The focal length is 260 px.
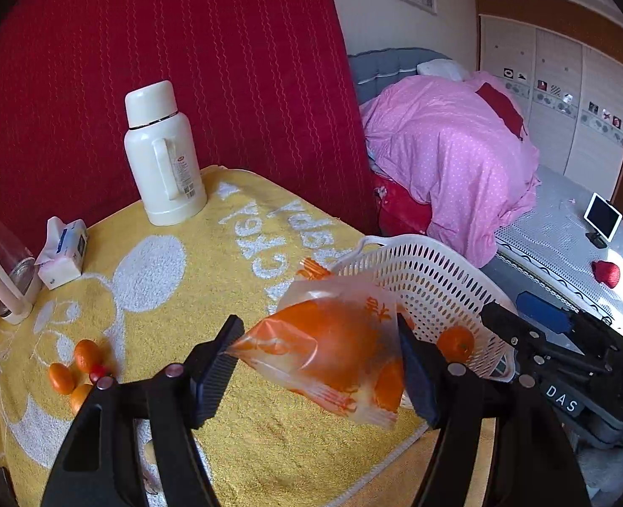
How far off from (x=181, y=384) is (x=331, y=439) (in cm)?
16.8

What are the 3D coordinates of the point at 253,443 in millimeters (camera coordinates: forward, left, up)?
(173, 50, -161)

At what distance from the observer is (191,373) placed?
0.236 feet

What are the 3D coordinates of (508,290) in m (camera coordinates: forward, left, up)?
(0.837, -0.811, -0.154)

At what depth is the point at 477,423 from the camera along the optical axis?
0.05 metres

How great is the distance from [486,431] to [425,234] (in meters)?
1.01

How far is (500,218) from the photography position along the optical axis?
2.851 ft

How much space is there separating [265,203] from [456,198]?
81.3 cm

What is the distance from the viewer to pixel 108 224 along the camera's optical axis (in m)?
0.40

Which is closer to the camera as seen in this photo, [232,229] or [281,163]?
[232,229]

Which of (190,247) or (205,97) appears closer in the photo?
(190,247)

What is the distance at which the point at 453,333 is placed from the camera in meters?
0.21

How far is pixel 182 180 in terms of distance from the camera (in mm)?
379

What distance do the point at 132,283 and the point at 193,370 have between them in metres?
0.31

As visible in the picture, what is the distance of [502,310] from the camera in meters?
0.13

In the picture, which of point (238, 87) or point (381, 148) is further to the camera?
point (381, 148)

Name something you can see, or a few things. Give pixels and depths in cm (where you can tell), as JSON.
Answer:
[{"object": "little red fruit", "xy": [98, 371]}, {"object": "clear plastic bag", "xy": [330, 352]}, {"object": "yellow towel-covered table", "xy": [216, 276], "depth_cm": 31.7}]

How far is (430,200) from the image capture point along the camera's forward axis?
3.253ft
